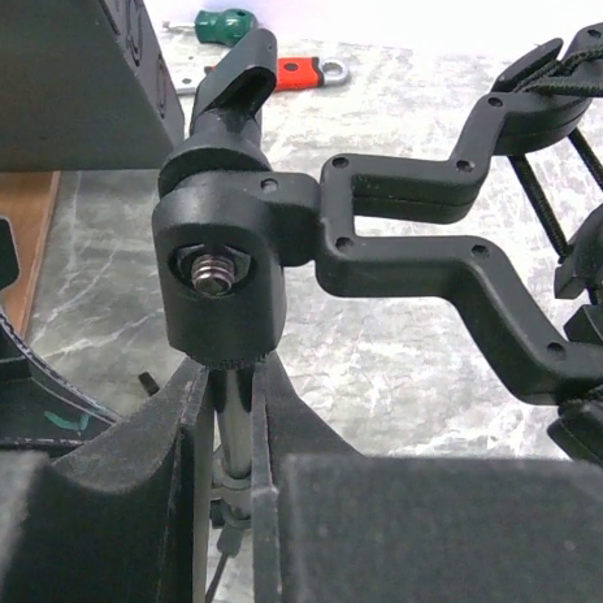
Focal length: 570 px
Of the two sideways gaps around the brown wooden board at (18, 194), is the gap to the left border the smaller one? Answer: Yes.
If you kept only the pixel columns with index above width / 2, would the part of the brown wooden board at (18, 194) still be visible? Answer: No.
